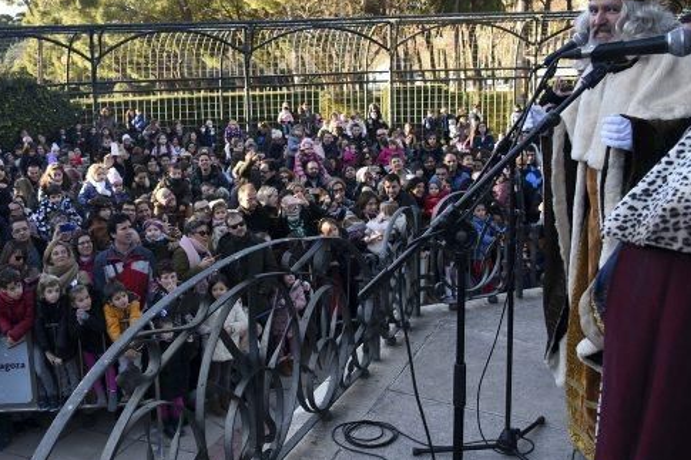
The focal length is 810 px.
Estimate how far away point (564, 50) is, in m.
2.344
